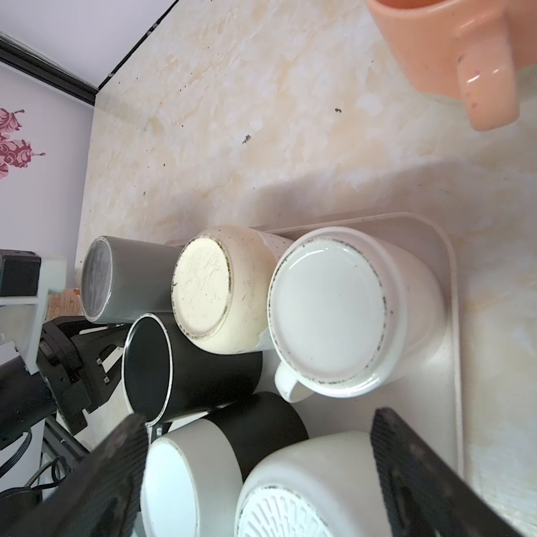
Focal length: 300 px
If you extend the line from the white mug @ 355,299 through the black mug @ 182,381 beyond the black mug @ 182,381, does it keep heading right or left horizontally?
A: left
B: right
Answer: A
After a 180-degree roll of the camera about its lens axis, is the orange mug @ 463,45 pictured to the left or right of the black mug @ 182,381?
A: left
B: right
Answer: A
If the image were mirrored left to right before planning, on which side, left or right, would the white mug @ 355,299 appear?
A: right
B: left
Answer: B
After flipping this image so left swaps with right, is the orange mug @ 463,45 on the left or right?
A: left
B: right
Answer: A
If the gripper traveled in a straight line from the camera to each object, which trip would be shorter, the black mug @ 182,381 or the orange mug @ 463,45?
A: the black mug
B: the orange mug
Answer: B
